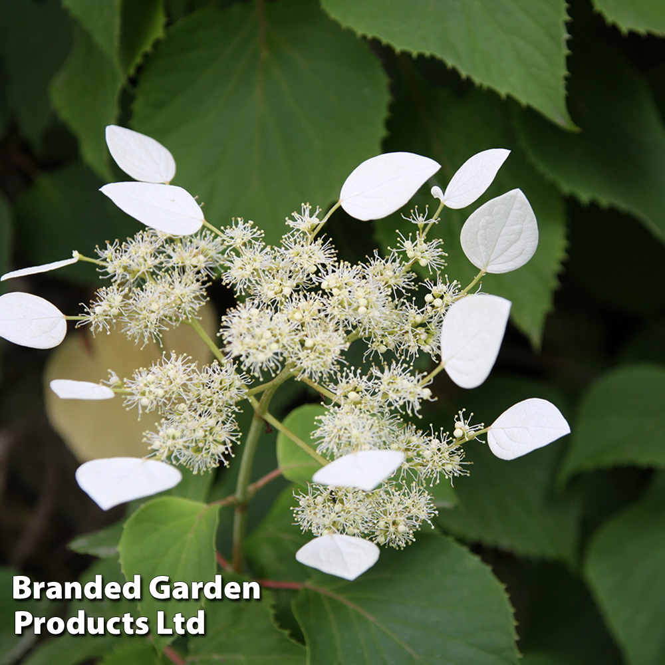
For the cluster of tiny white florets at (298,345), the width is 0.13 meters.
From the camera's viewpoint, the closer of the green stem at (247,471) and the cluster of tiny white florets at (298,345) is the cluster of tiny white florets.
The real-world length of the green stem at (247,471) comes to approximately 0.08 meters.
